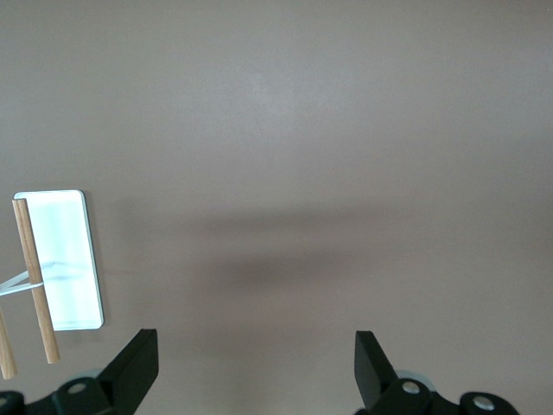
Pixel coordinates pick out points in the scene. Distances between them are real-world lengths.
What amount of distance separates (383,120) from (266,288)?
333 mm

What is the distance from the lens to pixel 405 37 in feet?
1.624

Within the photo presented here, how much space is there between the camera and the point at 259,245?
1.828 ft

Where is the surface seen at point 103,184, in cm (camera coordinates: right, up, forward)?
(-28.3, 4.3, 53.5)

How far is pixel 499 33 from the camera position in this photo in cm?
49.5

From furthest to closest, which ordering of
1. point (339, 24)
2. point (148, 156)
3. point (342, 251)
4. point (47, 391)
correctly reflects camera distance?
point (47, 391)
point (342, 251)
point (148, 156)
point (339, 24)

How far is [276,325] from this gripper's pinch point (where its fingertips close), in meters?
0.444

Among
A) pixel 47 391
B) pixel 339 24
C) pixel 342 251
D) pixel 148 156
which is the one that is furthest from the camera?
pixel 47 391

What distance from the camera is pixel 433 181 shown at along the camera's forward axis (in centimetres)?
53.8

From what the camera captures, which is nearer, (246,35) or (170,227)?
(246,35)

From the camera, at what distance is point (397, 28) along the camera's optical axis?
493 mm

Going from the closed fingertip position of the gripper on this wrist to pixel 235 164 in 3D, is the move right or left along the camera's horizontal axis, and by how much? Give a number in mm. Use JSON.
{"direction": "left", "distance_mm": 59}

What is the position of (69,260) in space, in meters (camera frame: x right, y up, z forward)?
(-0.348, -0.082, 0.551)

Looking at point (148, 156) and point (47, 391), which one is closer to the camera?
point (148, 156)

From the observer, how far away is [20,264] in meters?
0.559

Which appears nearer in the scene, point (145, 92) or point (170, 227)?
point (145, 92)

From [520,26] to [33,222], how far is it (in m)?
0.811

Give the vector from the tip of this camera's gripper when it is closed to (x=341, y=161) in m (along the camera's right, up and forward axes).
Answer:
(0.109, 0.141, 0.367)

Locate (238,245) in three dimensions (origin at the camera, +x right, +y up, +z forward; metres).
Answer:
(-0.068, -0.056, 0.557)

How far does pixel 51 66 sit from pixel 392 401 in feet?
2.018

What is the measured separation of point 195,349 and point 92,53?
0.510m

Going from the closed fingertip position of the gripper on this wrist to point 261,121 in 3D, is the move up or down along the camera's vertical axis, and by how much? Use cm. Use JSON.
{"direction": "up", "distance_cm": 20.1}

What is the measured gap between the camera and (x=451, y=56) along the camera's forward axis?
0.501 metres

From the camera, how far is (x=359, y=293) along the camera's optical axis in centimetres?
57.6

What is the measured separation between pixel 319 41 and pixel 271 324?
18.36 inches

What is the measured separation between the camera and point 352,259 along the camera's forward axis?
56.4 centimetres

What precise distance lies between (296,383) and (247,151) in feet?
1.395
